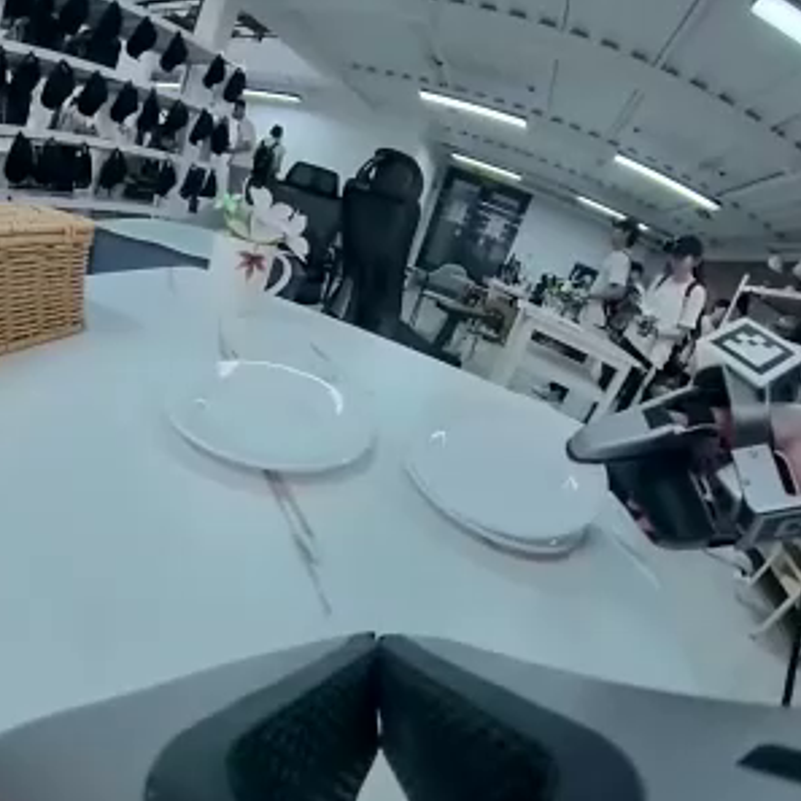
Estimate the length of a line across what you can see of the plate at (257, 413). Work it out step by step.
True size ≈ 15.4 cm
Edge pixels: (172, 400), (372, 433)
Apparent size = √((372 − 172)² + (433 − 400)²) = 203 px
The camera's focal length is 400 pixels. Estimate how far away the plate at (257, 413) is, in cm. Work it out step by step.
Depth = focal length × true size / apparent size = 400 × 15.4 / 203 = 30.3 cm
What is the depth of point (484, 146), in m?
4.235
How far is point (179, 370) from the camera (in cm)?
32.1
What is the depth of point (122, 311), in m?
0.392
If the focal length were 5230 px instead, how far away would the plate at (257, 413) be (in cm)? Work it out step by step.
Depth = focal length × true size / apparent size = 5230 × 15.4 / 203 = 396.8 cm
